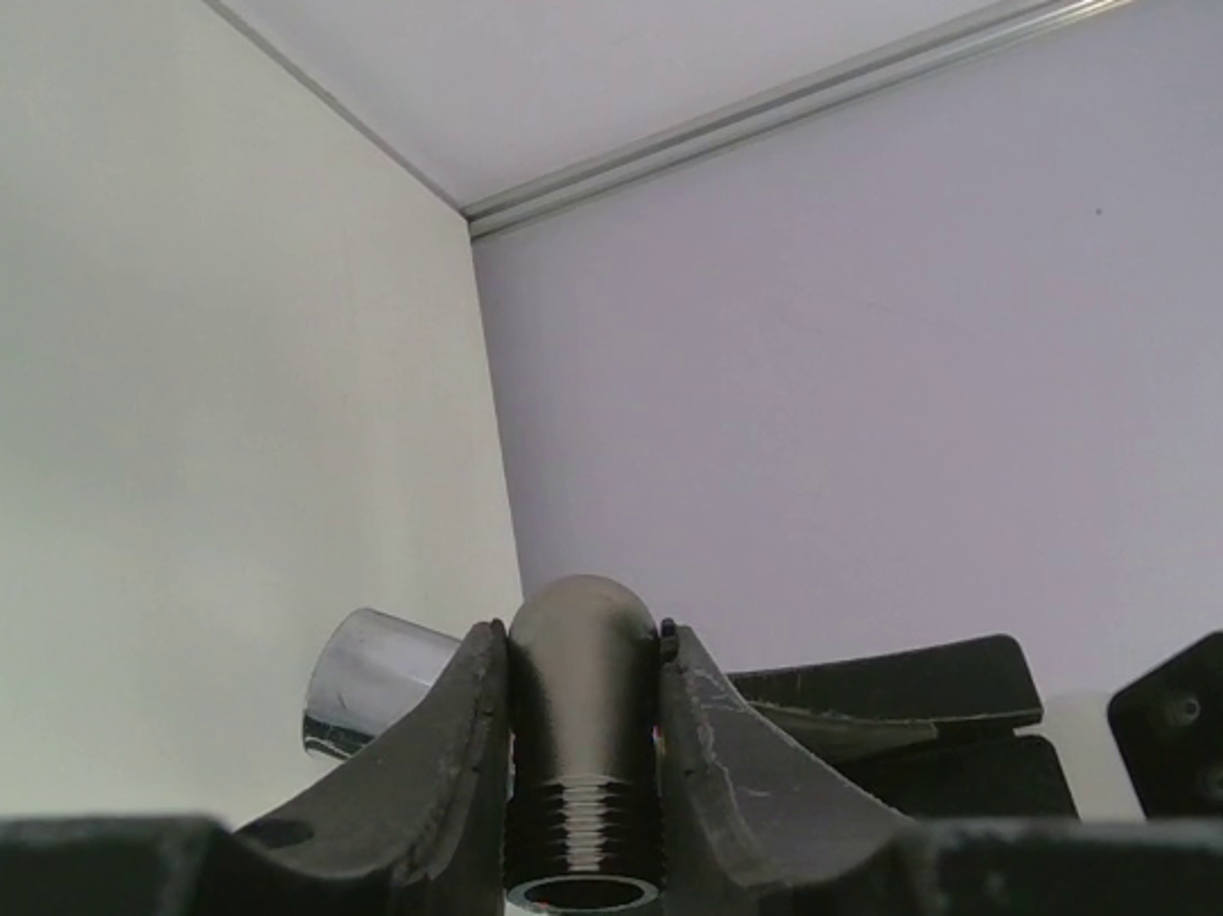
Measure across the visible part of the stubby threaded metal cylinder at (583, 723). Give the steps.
Real size ≈ 4.5 cm
Endpoints: (583, 577), (583, 910)
Apparent size = 910 − 577 = 333 px
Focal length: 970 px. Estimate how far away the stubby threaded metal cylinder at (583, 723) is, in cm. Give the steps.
Depth = focal length × real size ÷ apparent size = 970 × 4.5 ÷ 333 = 13.1 cm
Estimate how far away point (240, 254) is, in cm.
62.7
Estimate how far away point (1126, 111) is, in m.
0.83
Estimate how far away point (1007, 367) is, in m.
0.84
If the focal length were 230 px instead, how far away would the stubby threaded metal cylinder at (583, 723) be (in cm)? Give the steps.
Depth = focal length × real size ÷ apparent size = 230 × 4.5 ÷ 333 = 3.1 cm
